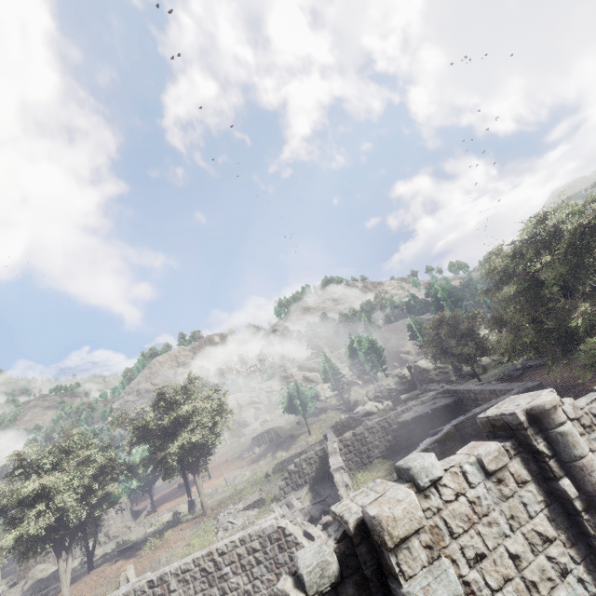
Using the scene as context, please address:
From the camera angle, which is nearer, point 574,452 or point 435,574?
point 435,574

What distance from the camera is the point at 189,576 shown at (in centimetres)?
1188

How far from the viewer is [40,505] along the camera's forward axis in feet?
58.2

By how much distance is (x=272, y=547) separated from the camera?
39.2 feet

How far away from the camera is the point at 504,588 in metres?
5.26

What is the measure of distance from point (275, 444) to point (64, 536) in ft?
120

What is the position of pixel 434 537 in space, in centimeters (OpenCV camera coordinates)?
(249, 438, 545)

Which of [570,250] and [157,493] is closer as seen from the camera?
[570,250]

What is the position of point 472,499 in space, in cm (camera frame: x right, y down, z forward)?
(341, 393, 581)

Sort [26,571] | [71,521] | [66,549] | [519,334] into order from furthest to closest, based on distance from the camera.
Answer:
[26,571] > [66,549] > [71,521] > [519,334]

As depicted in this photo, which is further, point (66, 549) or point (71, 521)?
point (66, 549)

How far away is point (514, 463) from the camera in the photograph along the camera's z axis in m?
6.22

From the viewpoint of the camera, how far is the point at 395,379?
50156 millimetres

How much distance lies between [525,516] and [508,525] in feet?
1.41

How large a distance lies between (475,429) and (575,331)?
5.54 m

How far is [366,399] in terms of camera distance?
51.4m

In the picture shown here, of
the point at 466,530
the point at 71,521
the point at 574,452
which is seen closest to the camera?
the point at 466,530

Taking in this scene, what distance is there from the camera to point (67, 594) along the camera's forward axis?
1908 centimetres

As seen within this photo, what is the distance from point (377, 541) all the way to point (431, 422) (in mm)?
19594

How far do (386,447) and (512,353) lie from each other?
40.0ft

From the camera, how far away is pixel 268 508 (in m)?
20.5

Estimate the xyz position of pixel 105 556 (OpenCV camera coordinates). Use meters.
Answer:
(-19.93, 26.79, 30.89)

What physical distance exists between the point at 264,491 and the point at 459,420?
1741cm
